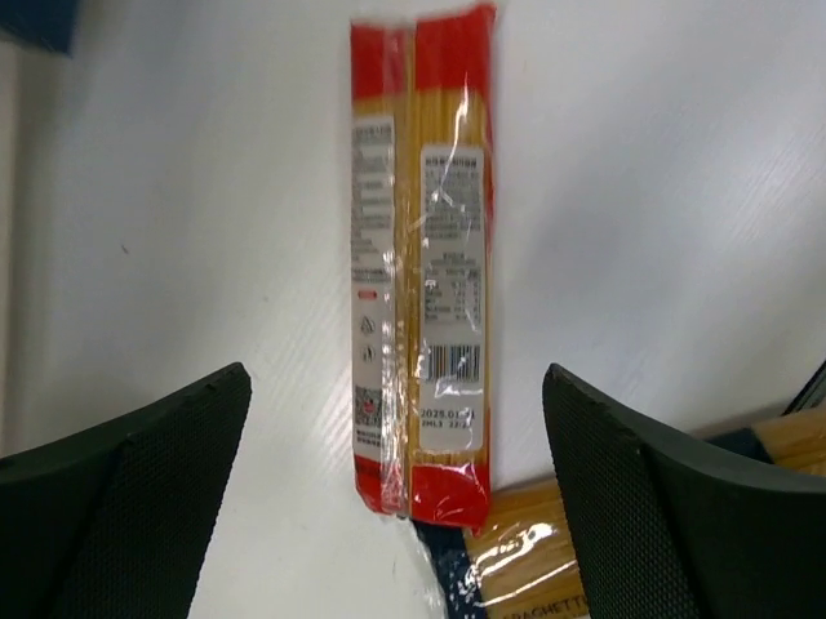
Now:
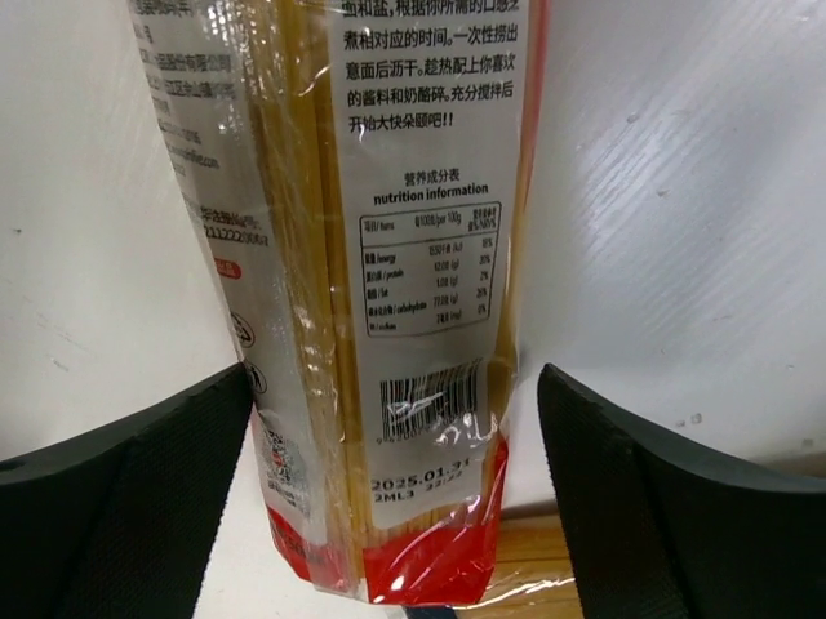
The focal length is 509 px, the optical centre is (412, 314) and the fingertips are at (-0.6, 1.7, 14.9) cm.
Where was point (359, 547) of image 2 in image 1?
[410, 464]
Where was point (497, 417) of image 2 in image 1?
[488, 383]
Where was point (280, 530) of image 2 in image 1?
[361, 471]
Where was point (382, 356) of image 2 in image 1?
[431, 331]
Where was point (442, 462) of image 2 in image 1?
[457, 405]
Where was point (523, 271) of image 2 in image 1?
[491, 303]
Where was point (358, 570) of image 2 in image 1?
[408, 484]
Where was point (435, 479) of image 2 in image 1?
[454, 418]
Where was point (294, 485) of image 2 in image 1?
[378, 424]
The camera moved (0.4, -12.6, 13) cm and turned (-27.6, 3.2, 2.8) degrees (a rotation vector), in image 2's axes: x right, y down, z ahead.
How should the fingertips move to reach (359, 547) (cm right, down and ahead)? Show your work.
Same point in image 1: (410, 464)
Lens distortion: small
Corrected for the turn = (410, 464) rotated by (27.6, -3.2, -2.8) degrees = (383, 214)
Parallax in y = 214 − 547 = -333 px
Pixels from centre = 214 − 314 = -100 px
Depth = (focal length × move down − pixels from centre × move ahead) ÷ parallax = (509 × (-12.6) − (-100) × 13) ÷ (-333) = (-6413.4 − (-1300)) ÷ (-333) = -5113.4 ÷ (-333) = 15.4 cm
Right of the camera = (x − centre x) × depth ÷ focal length = (359 − 412) × 15.4 ÷ 509 = -1.6 cm
Down from the camera = (y − centre y) × depth ÷ focal length = (547 − 314) × 15.4 ÷ 509 = 7.0 cm
Offset = (right, down, depth) − fingertips = (-1.6, 7.0, 15.4) − (-0.6, 1.7, 14.9) = (-1.0, 5.3, 0.5) cm
Is that point where the fingertips would close? no
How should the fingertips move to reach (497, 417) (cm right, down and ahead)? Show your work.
Same point in image 1: (488, 383)
Lens distortion: small
Corrected for the turn = (488, 383) rotated by (27.6, -3.2, -2.8) degrees = (459, 127)
Parallax in y = 127 − 417 = -290 px
Pixels from centre = 127 − 314 = -187 px
Depth = (focal length × move down − pixels from centre × move ahead) ÷ parallax = (509 × (-12.6) − (-187) × 13) ÷ (-290) = (-6413.4 − (-2431)) ÷ (-290) = -3982.4 ÷ (-290) = 13.7 cm
Right of the camera = (x − centre x) × depth ÷ focal length = (497 − 412) × 13.7 ÷ 509 = 2.3 cm
Down from the camera = (y − centre y) × depth ÷ focal length = (417 − 314) × 13.7 ÷ 509 = 2.8 cm
Offset = (right, down, depth) − fingertips = (2.3, 2.8, 13.7) − (-0.6, 1.7, 14.9) = (2.9, 1.1, -1.2) cm
Is that point where the fingertips would close? maybe
